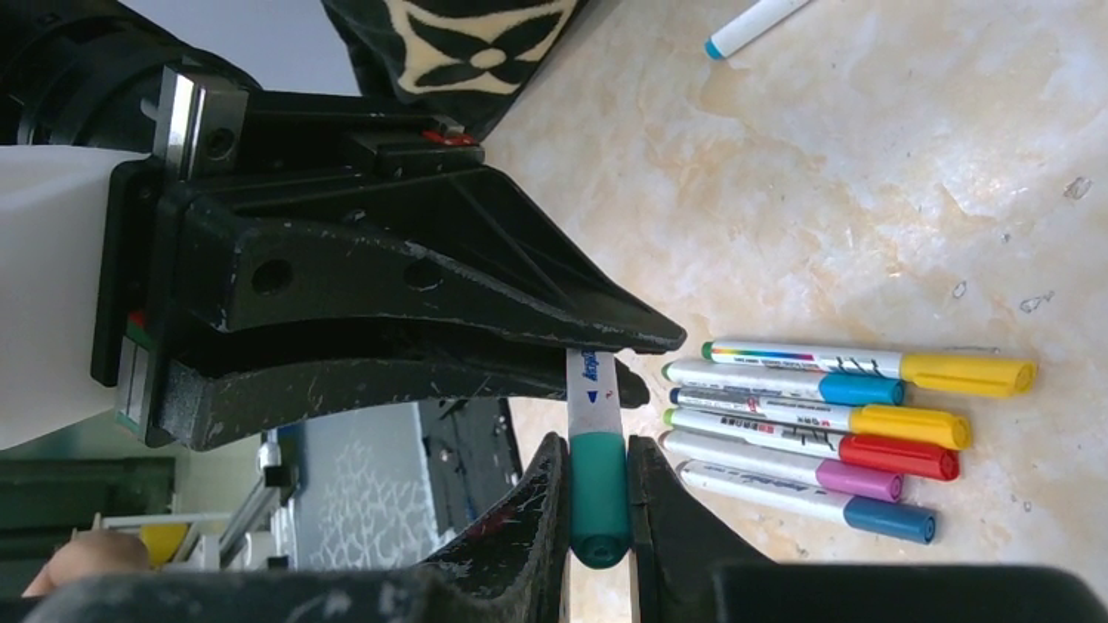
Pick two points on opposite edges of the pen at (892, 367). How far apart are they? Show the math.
True size ≈ 13.8 cm
Edge pixels: (702, 350), (1032, 380)
Size in pixels = √((1032 − 702)² + (380 − 350)²) = 331 px
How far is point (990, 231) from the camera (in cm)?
22.5
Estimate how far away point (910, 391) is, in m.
0.24
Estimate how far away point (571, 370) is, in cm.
16.9
